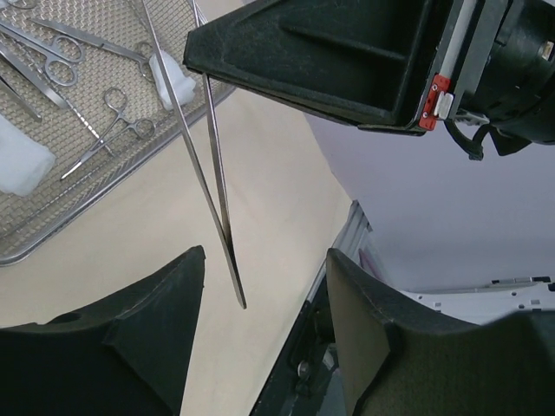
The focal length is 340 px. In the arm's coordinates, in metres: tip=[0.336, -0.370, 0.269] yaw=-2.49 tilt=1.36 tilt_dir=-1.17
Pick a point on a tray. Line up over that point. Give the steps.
Tray: pixel (31, 218)
Where the gripper would land: (62, 299)
Offset right in the image ~ -0.039 m
Offset up in the image ~ 0.064 m
Image right, in the arm's axes = (cos(yaw), sin(yaw)) = (cos(-2.49), sin(-2.49)) = (-0.795, -0.606)
Image up, in the arm's axes = (-sin(yaw), cos(yaw)) = (0.606, -0.795)
Move = offset right * image right + offset up * image up = -0.039 * (-0.795, -0.606) + 0.064 * (0.606, -0.795) = (0.070, -0.027) m
Target = tip + move = (0.336, -0.370) + (0.070, -0.027) = (0.406, -0.397) m
Distance to move = sqrt(0.070**2 + (-0.027)**2) = 0.075 m
Lined up to begin with (within 0.02 m)? 0.075 >= 0.02, so no
